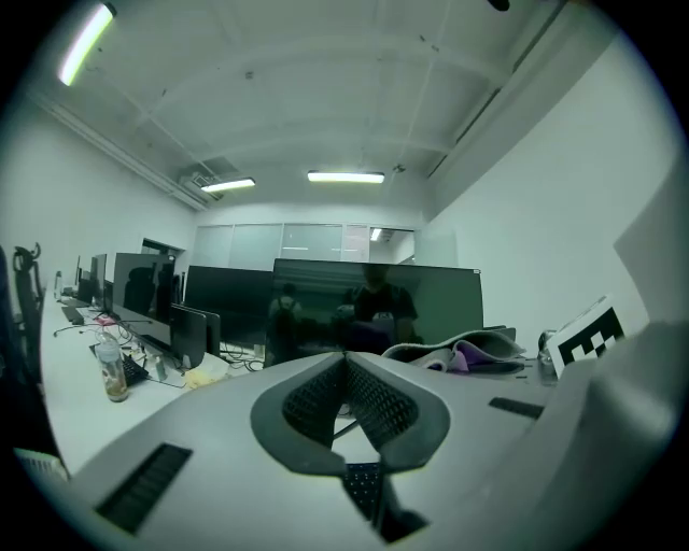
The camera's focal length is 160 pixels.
Question: Is it the spot at x=457, y=141 or the spot at x=248, y=195 that's closer to the camera?
A: the spot at x=457, y=141
B: the spot at x=248, y=195
Answer: A: the spot at x=457, y=141

Question: Is it the spot at x=445, y=172 or the spot at x=359, y=264 that's closer to the camera?
A: the spot at x=359, y=264
B: the spot at x=445, y=172
Answer: A: the spot at x=359, y=264

Question: Is it the spot at x=469, y=328 or the spot at x=253, y=182 that's closer to the camera?
A: the spot at x=469, y=328
B: the spot at x=253, y=182
Answer: A: the spot at x=469, y=328

Question: Need depth of the spot at x=359, y=140 from the camera.
A: 2.4 m
B: 0.5 m
C: 1.1 m
D: 0.2 m
Answer: A: 2.4 m

